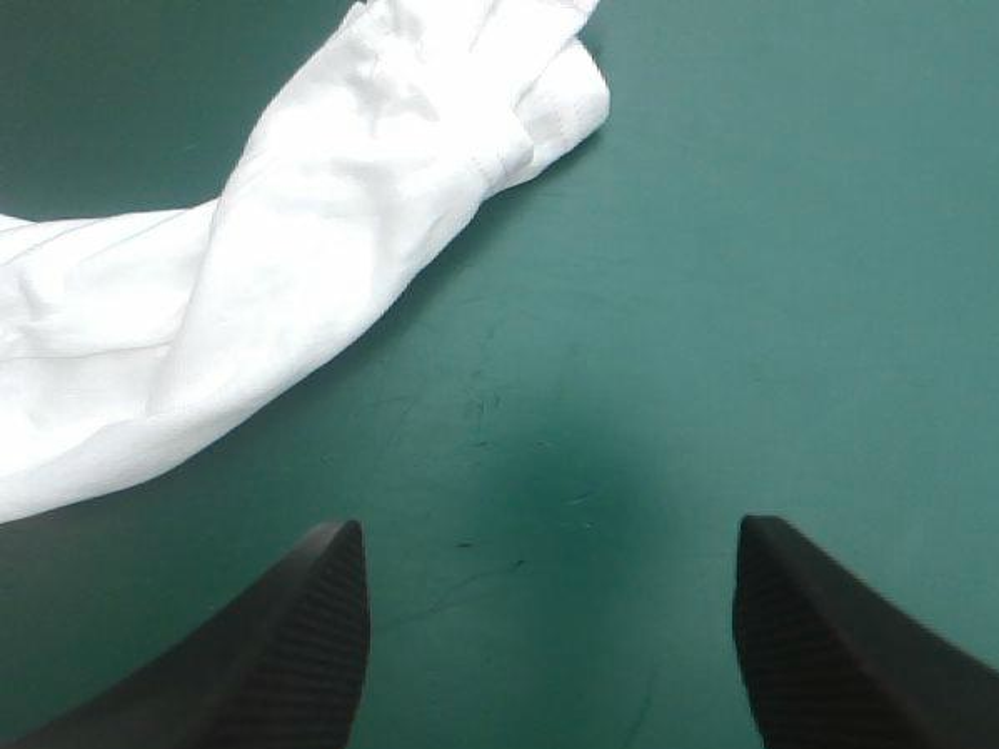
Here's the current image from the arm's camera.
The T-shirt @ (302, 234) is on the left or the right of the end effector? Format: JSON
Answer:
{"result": "left"}
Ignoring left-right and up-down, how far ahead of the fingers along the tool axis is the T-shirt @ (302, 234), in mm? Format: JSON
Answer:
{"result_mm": 182}
